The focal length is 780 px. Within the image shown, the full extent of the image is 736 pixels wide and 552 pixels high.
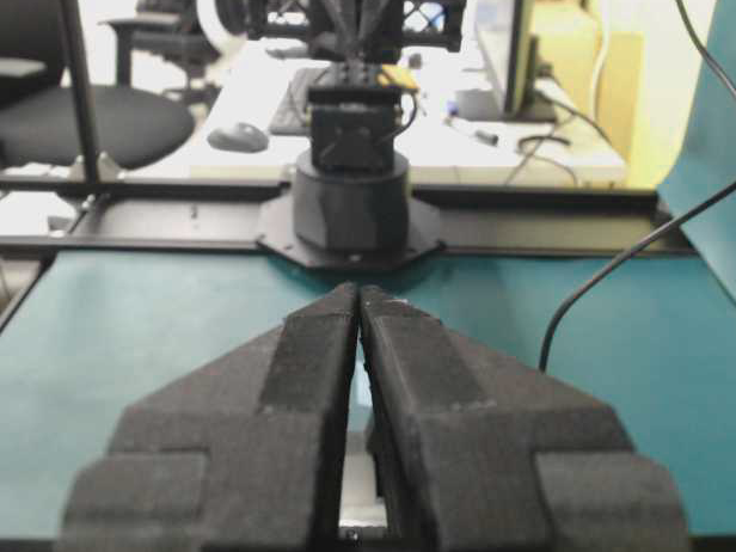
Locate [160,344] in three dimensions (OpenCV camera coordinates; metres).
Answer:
(-0.156, 0.052, 0.581)

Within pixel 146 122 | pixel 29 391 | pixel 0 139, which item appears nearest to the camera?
pixel 29 391

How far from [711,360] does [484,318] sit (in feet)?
0.575

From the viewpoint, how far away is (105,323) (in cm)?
60.4

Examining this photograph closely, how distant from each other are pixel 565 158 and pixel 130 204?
2.068ft

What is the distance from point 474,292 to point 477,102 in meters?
0.741

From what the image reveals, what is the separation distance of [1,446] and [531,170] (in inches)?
31.65

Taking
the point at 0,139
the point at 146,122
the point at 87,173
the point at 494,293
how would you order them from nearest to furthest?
the point at 494,293, the point at 87,173, the point at 0,139, the point at 146,122

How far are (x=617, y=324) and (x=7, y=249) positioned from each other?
0.540 metres

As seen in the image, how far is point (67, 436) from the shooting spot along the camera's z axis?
1.603ft

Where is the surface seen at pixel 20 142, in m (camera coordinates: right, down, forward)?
(-0.647, -0.249, 1.444)

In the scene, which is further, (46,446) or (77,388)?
(77,388)

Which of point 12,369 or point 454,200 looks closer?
point 12,369

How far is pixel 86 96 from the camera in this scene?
0.779m

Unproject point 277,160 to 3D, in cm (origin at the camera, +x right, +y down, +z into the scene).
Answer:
(-12.6, -16.1, 108.3)

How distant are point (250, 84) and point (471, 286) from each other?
0.858 meters

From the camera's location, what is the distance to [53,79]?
179.7cm

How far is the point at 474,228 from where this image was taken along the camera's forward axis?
77.3 cm

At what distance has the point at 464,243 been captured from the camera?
2.434 feet

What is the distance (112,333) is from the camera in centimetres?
59.1

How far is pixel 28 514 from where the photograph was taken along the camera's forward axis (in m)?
0.433

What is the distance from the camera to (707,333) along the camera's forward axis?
0.633 metres

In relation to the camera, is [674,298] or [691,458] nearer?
[691,458]
